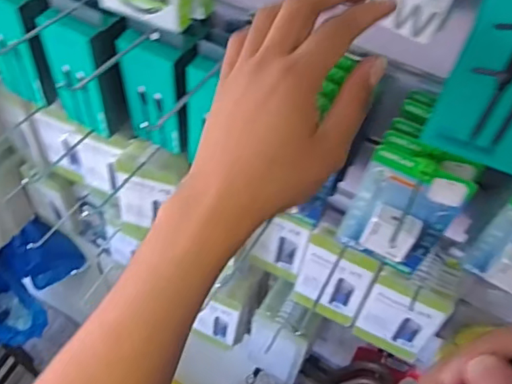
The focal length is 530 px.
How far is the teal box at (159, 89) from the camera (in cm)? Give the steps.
Opposite edges: (158, 31), (148, 141)
True size ~ 12.8 cm
Size in pixels = sqrt((158 - 148)**2 + (141 - 31)**2) = 110 px
Distance from the camera = focal length * true size / size in pixels = 530 * 12.8 / 110 = 61.7 cm
